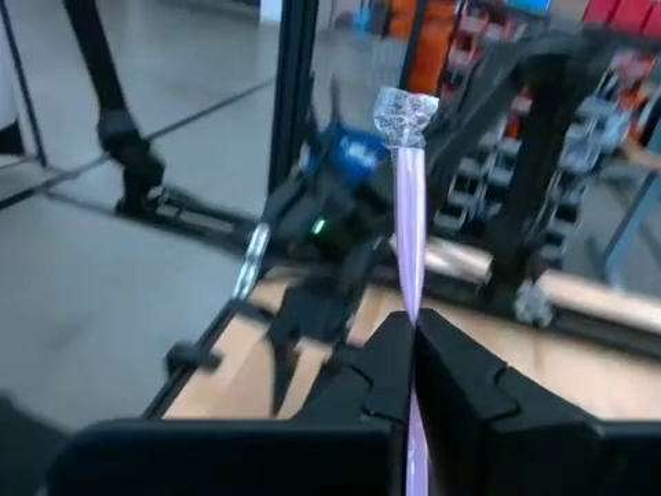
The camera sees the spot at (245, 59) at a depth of 470.1 centimetres.
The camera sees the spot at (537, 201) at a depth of 56.2 centimetres.
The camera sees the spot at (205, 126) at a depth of 337.7 centimetres.
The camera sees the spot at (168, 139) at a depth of 310.0 centimetres.
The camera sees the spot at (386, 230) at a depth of 43.3 centimetres.
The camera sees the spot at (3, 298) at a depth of 172.8 centimetres.
